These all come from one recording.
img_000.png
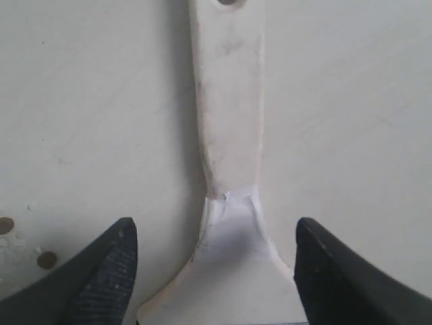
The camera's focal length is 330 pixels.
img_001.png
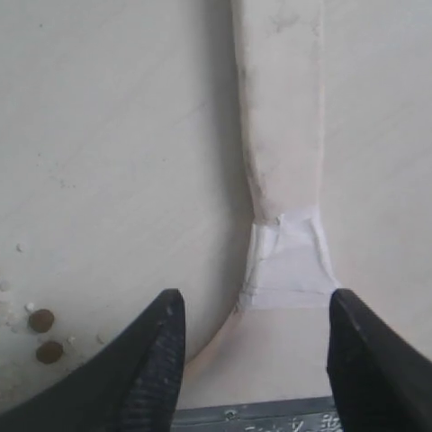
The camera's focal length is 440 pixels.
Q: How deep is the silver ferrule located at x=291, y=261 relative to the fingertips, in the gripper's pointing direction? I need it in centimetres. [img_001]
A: 2.7 cm.
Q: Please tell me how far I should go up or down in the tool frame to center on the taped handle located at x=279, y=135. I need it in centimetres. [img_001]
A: Up 4.5 cm.
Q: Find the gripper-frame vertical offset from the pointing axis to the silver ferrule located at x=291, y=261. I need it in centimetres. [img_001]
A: Up 0.4 cm.
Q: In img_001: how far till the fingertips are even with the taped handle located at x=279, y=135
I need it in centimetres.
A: 3.2 cm.
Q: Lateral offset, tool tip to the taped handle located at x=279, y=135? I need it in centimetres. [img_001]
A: Right 0.6 cm.
